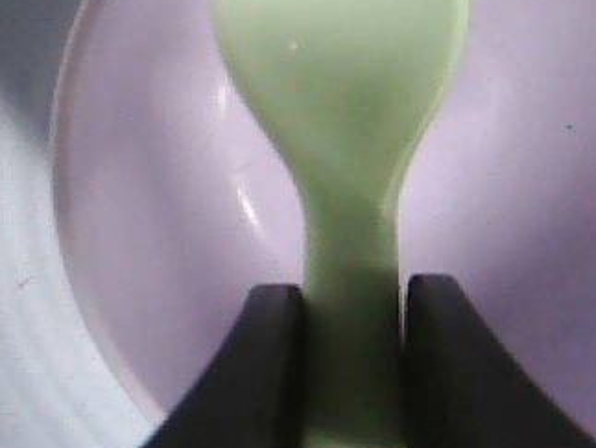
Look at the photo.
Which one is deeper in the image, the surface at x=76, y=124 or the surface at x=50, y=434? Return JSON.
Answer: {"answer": "surface at x=50, y=434"}
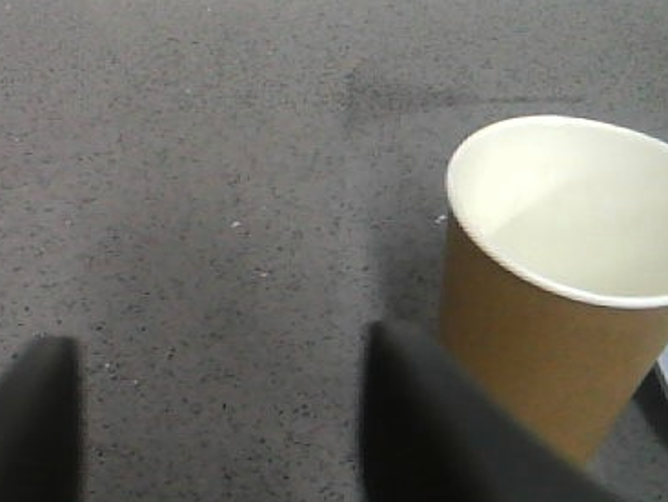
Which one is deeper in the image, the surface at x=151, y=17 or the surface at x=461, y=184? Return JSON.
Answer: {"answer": "surface at x=151, y=17"}
